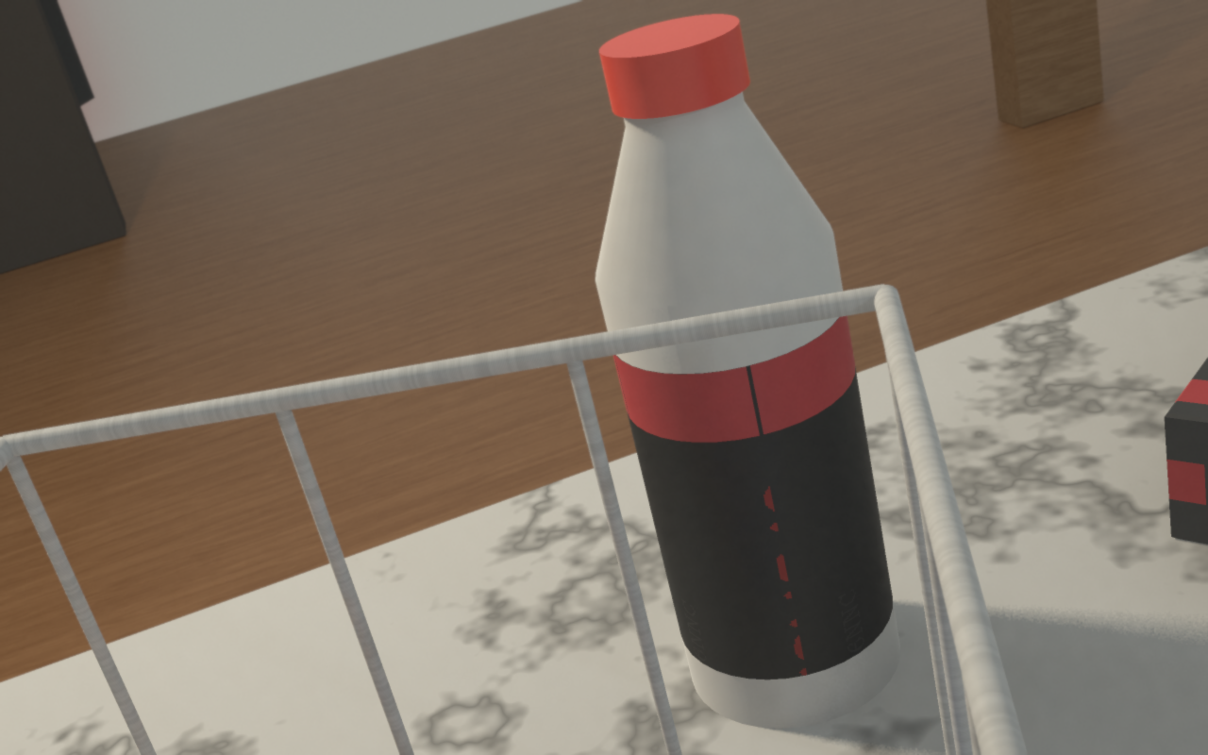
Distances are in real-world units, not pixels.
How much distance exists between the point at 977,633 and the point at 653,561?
0.260m

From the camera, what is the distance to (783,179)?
30.0 cm

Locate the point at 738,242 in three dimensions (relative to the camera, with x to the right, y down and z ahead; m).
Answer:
(0.028, -0.028, 0.292)

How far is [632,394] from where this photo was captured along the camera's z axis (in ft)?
1.044

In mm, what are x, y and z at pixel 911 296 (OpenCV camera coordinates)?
(459, -121, 2107)

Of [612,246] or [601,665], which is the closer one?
[612,246]

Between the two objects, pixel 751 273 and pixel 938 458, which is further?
pixel 751 273

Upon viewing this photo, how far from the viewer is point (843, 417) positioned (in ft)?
1.037

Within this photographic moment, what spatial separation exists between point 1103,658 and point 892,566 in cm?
6.8

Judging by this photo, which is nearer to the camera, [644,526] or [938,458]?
[938,458]

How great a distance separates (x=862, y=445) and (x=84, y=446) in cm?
216.8

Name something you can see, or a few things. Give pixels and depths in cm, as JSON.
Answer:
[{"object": "bottle", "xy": [743, 403], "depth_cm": 30.3}]

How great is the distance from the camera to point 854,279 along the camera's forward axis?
2.209 m

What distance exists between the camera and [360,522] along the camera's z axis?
73.17 inches

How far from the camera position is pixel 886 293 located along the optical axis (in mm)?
253

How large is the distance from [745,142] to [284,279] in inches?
103.68

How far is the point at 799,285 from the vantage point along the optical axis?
0.976 feet

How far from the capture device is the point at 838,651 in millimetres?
334
